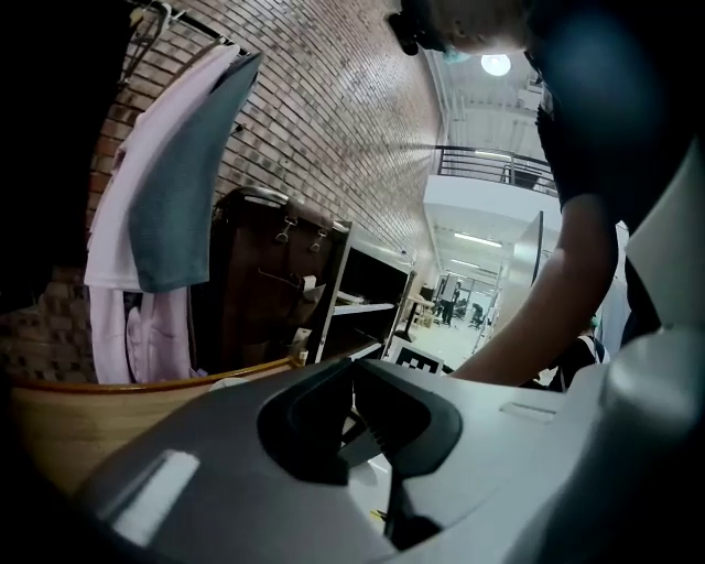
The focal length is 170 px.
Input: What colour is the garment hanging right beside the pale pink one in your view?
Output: It is a greyish teal.
Input: Say the depth of the brown bag at (264, 275). Give it in centimeters. Leave out the unit.
Output: 35.1
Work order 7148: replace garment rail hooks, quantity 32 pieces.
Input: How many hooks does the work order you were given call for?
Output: 32 pieces
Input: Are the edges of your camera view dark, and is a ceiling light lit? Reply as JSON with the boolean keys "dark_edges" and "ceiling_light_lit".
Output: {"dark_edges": true, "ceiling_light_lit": true}
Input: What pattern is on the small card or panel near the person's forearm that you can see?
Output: It has a blocky black-and-white pattern, like a square printed marker.
